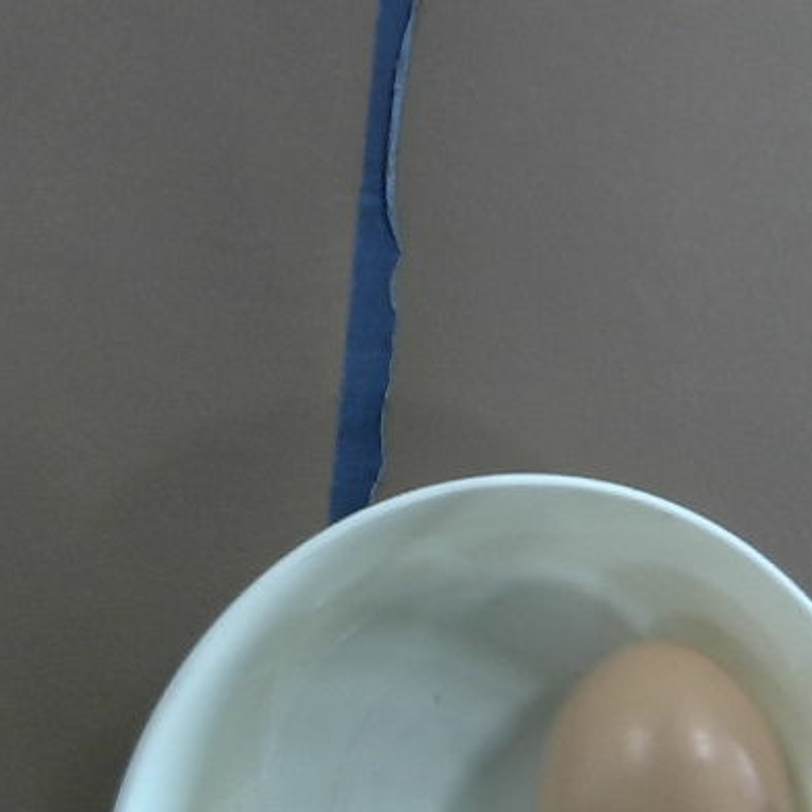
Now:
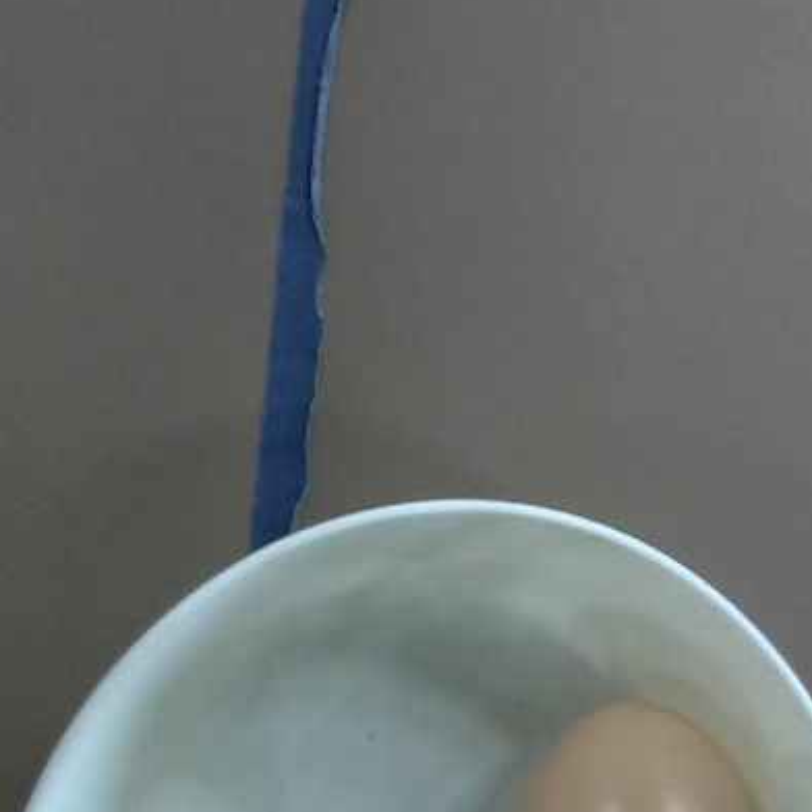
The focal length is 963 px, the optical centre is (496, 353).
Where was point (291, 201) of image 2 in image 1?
[366, 199]
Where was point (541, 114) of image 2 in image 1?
[603, 118]
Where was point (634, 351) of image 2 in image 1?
[691, 345]
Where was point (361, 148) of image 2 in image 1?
[433, 148]
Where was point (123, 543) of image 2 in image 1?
[209, 520]
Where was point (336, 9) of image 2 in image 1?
[409, 16]
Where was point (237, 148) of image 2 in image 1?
[315, 147]
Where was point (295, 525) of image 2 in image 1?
[369, 503]
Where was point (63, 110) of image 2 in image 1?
[152, 110]
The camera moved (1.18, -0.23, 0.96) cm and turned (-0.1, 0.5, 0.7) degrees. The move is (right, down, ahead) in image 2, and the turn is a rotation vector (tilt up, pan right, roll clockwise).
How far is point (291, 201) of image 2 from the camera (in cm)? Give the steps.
In image 1: (366, 199)
Lens distortion: small
Without the rotation = (366, 199) rotated by (0.1, -0.5, -0.7) degrees = (356, 199)
Shift in x = 356 - 291 = 65 px
Pixels from centre = 356 - 496 = -140 px
Depth = (focal length * move right - pixels from centre * move ahead) / shift = (963 * 1.18 - (-140) * 0.96) / 65 = (1136.34 - (-134.4)) / 65 = 1270.74 / 65 = 19.5 cm
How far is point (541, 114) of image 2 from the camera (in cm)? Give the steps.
In image 1: (603, 118)
Lens distortion: small
Without the rotation = (603, 118) rotated by (0.1, -0.5, -0.7) degrees = (592, 115)
Shift in x = 592 - 541 = 51 px
Pixels from centre = 592 - 496 = 96 px
Depth = (focal length * move right - pixels from centre * move ahead) / shift = (963 * 1.18 - 96 * 0.96) / 51 = (1136.34 - 92.16) / 51 = 1044.18 / 51 = 20.5 cm
